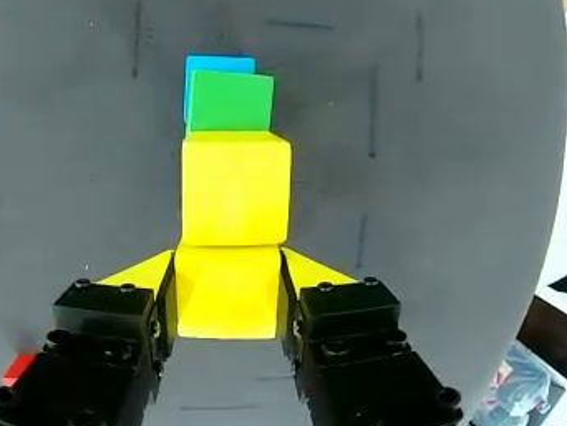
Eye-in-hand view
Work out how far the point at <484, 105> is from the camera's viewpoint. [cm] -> 19.5 centimeters
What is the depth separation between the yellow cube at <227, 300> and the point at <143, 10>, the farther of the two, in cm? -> 4.5 centimeters
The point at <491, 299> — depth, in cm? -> 25.1 centimeters
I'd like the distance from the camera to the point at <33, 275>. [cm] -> 17.8 centimeters
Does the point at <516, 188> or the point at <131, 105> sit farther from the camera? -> The point at <516, 188>
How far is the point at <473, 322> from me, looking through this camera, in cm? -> 25.5 centimeters
